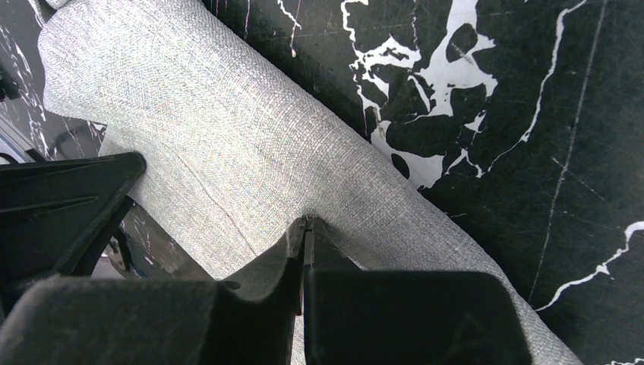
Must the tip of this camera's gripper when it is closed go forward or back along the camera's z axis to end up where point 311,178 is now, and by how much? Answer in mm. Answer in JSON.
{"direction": "back", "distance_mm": 19}

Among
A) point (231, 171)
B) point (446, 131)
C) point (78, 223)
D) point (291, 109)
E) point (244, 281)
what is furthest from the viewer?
point (78, 223)

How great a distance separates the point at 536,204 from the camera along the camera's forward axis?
0.313ft

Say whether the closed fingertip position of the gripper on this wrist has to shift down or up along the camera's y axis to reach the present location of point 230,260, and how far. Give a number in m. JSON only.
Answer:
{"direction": "down", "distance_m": 0.026}

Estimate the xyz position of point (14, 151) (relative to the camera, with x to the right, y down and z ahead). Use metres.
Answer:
(-0.441, -0.049, 0.466)

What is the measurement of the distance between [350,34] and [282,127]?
41 millimetres

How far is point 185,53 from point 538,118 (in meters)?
0.123

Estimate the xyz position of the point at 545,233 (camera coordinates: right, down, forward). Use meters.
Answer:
(0.067, 0.014, 0.098)

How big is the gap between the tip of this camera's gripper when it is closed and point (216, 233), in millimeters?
68

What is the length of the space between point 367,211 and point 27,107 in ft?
1.304

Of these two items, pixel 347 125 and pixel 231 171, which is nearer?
pixel 347 125

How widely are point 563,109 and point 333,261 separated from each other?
0.232ft

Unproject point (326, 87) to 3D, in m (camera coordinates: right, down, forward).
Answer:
(0.002, -0.035, 0.118)

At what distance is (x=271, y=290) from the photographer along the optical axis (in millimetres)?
68

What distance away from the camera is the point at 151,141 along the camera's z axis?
0.594 ft

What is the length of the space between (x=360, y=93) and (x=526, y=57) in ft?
0.160

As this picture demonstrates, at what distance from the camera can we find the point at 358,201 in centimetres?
12.3

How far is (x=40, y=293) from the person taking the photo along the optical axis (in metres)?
0.033

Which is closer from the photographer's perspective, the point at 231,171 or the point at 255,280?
the point at 255,280

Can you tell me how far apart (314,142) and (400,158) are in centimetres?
3.1

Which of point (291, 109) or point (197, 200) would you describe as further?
point (197, 200)

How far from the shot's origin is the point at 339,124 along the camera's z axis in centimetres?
11.8

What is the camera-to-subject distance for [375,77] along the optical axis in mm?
106

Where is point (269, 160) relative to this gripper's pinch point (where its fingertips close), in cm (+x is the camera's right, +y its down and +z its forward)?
(-1.4, -2.8, -1.2)

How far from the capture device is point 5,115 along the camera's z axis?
1.323 feet

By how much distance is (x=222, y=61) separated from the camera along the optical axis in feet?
0.410

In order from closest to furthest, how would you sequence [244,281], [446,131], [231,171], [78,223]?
[244,281] < [446,131] < [231,171] < [78,223]
